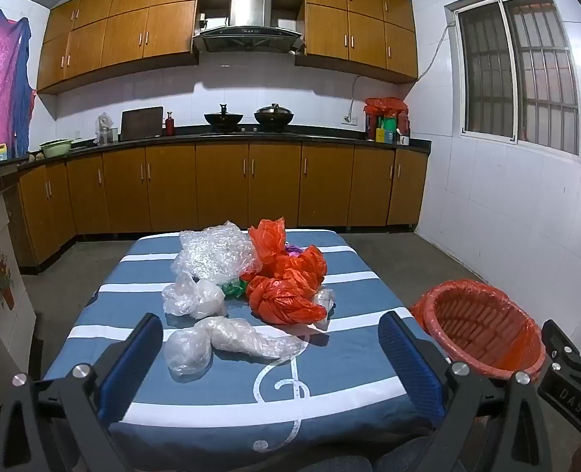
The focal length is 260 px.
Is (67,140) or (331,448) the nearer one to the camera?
(331,448)

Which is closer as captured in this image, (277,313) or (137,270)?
(277,313)

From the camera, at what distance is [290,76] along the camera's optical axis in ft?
6.593

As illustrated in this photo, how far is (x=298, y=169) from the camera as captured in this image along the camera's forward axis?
180.0 cm

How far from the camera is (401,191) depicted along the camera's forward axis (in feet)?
6.649

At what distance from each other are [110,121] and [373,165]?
2.213 metres

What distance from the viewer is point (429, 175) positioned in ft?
6.486

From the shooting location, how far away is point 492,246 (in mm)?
1344

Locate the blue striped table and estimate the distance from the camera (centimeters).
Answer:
[341,373], 27.1 centimeters

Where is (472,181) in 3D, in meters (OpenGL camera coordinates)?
(1.315, 0.395, -1.503)

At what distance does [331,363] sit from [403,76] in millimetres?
2502

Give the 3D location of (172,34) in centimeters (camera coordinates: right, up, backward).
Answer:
(-85.6, 155.2, -137.4)

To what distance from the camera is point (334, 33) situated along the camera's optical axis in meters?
1.613

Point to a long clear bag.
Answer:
(227, 341)

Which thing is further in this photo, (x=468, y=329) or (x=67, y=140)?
(x=67, y=140)

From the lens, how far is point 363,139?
2.308 metres

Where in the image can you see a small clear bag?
[193,298]

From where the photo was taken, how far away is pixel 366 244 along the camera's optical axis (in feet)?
6.257

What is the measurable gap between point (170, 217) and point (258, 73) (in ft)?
4.750

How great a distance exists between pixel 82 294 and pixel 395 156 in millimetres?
2356
